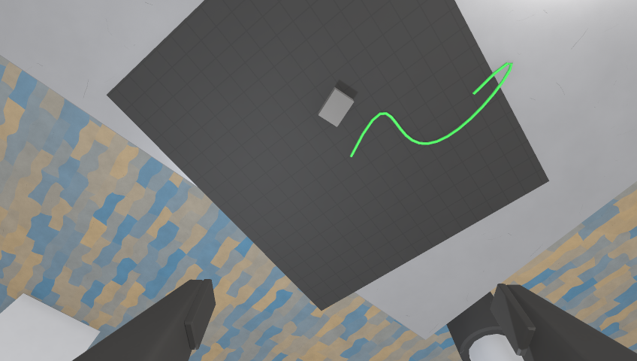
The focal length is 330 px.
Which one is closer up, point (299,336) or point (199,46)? Point (199,46), it seems.
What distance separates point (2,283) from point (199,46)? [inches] Close to 63.9 inches.
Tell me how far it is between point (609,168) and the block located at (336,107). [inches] 13.2 inches or so.
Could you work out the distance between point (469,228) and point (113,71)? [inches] 17.9 inches
